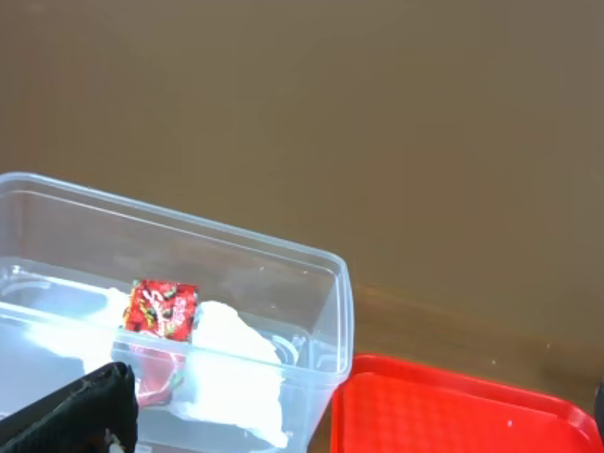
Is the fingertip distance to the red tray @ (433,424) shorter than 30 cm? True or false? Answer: false
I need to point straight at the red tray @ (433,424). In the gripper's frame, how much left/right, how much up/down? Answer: 5.9 cm right; 29.4 cm down
